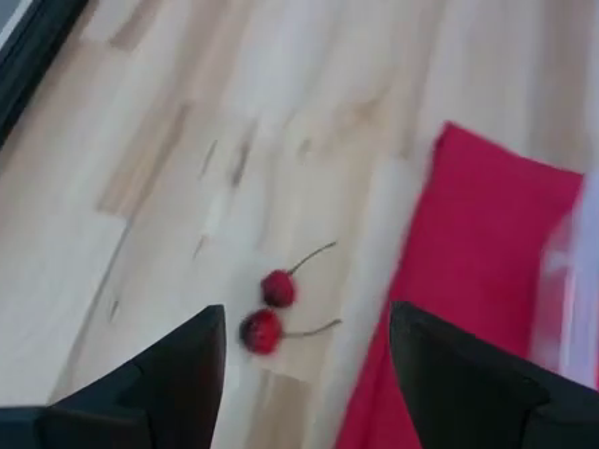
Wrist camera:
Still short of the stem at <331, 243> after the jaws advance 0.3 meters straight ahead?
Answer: no
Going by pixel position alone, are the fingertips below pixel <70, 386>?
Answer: no
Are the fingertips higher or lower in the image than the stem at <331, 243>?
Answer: lower
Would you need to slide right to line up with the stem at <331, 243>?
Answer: yes
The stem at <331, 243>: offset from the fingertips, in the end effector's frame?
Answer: right 0.028 meters, down 0.031 meters, forward 0.146 meters
